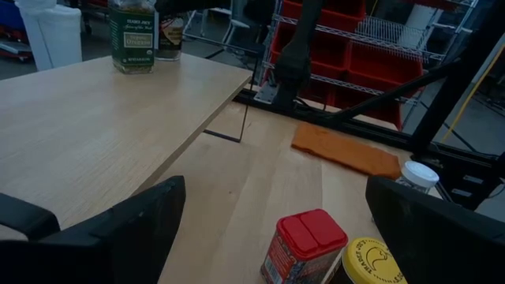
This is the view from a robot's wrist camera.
Q: Test item: indicate whether the red box @ (309, 241) is located left or right of the gripper.
A: right
Q: Test item: indicate whether the green-lidded spice jar @ (130, 12) is located left or right of the gripper.
A: left
Q: Test item: indicate whether the yellow lid is located left or right of the gripper.
A: right
Q: what's the forward distance to the green-lidded spice jar @ (130, 12) from the fingertips along the gripper's axis
A: 24 cm
Q: How far is the yellow lid displaced vertically from the end effector's aim, in the end effector frame?
A: down: 10 cm
